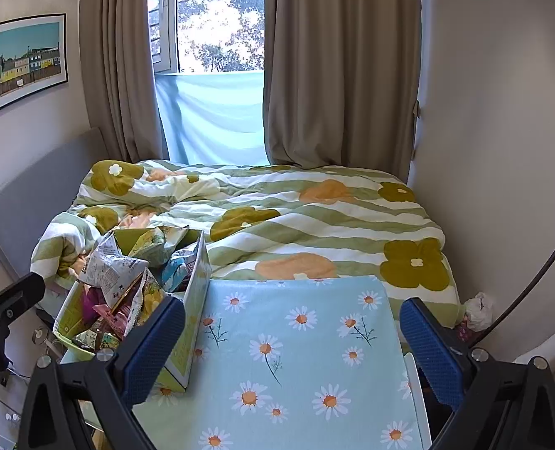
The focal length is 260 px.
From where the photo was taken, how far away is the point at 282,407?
34.2cm

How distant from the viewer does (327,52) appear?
1125mm

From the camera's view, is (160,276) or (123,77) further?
(123,77)

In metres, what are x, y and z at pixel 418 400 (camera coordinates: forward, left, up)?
(0.300, -0.230, -0.293)

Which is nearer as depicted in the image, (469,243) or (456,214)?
(469,243)

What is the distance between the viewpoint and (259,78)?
1425 mm

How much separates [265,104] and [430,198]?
42.61 inches

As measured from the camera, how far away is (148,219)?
1.125 m

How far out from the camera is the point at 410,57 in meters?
1.114

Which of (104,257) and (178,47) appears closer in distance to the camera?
(104,257)

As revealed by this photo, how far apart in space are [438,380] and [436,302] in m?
0.774

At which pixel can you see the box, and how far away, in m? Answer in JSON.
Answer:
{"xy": [197, 289], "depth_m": 0.465}

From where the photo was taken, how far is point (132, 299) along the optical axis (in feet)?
1.269

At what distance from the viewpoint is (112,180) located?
1.121 m

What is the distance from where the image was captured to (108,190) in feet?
3.631

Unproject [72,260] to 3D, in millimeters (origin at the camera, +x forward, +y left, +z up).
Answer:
(749, 801, -134)

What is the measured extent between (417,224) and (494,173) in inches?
16.29

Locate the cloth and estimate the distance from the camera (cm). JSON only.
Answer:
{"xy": [303, 341], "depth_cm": 44.8}

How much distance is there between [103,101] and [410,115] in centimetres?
198.9
